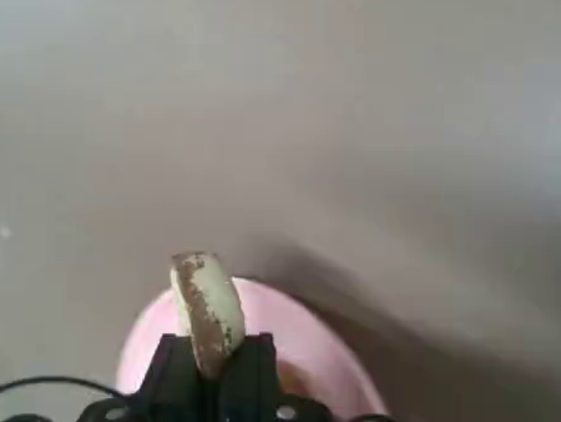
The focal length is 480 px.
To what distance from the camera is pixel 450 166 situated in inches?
9.12

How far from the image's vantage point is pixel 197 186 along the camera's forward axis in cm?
31.8

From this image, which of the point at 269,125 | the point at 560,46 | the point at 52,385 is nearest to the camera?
the point at 560,46

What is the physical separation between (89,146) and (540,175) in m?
0.318

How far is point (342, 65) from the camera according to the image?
0.261 meters

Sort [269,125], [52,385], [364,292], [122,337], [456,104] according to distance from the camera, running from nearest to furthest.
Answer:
[456,104] → [364,292] → [269,125] → [122,337] → [52,385]

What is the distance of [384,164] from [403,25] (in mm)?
69

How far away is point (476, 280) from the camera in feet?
0.743

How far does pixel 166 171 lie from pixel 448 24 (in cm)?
19.9

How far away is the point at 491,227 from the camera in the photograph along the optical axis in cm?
22.3

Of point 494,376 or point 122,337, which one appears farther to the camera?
point 122,337

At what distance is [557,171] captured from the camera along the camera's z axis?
209mm

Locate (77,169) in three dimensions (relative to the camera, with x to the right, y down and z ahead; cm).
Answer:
(-16.9, -3.5, 39.1)

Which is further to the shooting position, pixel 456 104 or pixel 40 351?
pixel 40 351

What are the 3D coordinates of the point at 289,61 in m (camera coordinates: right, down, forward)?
(0.005, -0.086, 0.278)

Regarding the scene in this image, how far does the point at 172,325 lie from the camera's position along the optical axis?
0.305 metres

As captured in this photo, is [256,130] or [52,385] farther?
[52,385]

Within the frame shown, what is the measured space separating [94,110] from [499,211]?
30.4cm

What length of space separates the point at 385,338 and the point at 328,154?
0.101 meters

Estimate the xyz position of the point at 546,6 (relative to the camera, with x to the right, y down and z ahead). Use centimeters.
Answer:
(11.2, -8.6, 20.9)

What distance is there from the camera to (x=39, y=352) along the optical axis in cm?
43.1

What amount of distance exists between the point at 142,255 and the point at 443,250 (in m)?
0.213

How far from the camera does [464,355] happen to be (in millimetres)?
230
